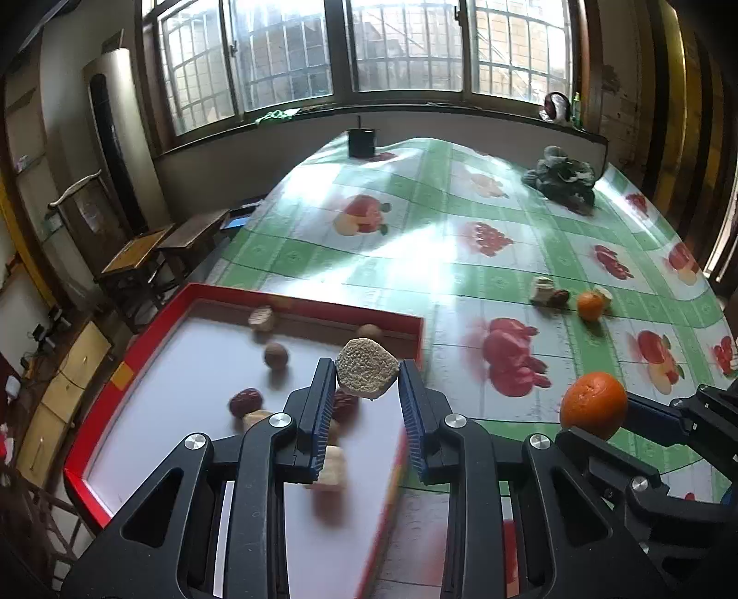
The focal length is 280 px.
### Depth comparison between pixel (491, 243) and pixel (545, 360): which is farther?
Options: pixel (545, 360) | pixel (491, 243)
pixel (491, 243)

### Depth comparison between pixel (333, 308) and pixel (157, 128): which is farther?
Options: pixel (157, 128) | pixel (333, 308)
pixel (157, 128)

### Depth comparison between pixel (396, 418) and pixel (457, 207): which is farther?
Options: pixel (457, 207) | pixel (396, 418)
pixel (457, 207)

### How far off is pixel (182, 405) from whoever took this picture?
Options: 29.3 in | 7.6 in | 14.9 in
7.6 in

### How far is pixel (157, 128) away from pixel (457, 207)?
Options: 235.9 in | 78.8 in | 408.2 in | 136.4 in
78.8 in

